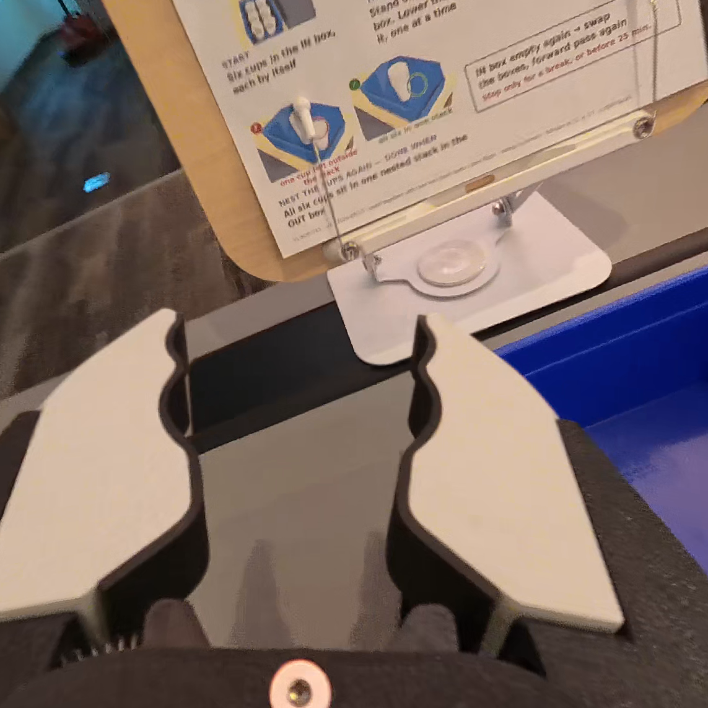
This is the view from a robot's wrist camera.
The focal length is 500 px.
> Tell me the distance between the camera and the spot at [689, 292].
The depth is 29.2 cm.
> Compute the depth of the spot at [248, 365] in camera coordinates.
Looks like 47.5 cm.
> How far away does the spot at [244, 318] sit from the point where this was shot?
The depth is 52.2 cm.
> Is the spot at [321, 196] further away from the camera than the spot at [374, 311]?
nope
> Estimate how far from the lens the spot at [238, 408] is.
Roughly 44.3 cm.
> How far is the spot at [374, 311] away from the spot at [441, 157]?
Approximately 18.1 cm.
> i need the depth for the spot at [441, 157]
Close to 31.5 cm.
